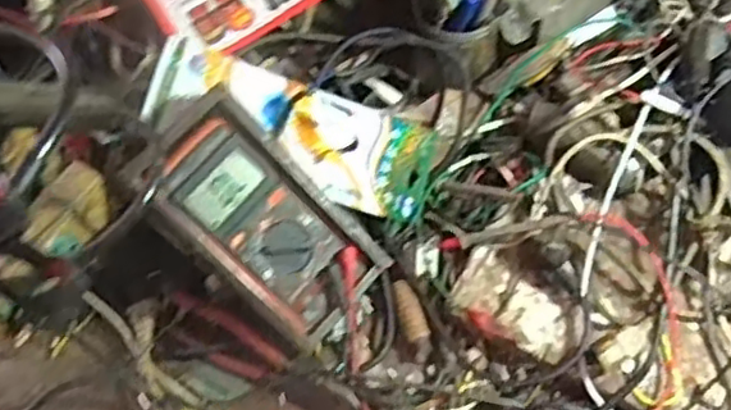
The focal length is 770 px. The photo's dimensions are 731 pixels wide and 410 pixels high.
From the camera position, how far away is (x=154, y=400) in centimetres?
61.3

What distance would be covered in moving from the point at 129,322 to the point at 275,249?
5.58 inches

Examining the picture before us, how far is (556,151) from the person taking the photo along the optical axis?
68.0 cm

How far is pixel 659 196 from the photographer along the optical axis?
2.280ft

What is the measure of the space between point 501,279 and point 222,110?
270 millimetres

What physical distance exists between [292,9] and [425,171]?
0.596ft

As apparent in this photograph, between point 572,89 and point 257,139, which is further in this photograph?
point 572,89

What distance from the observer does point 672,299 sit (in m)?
0.642

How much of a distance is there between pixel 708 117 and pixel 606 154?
0.339ft

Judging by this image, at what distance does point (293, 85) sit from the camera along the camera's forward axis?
0.668 m

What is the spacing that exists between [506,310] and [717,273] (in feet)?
0.589

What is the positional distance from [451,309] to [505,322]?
4.6cm

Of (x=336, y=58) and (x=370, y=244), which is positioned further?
(x=336, y=58)

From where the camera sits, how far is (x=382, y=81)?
28.95 inches

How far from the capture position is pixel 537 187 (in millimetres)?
677

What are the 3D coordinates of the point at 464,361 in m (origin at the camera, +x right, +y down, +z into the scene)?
(0.081, 0.129, 0.637)

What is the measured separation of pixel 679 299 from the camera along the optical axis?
25.27 inches

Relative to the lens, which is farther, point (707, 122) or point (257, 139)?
point (707, 122)

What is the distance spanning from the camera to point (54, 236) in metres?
0.557

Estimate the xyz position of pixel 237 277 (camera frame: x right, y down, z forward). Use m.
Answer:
(-0.098, 0.055, 0.591)

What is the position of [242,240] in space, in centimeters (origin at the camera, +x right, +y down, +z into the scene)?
(-9.7, 2.8, 60.9)
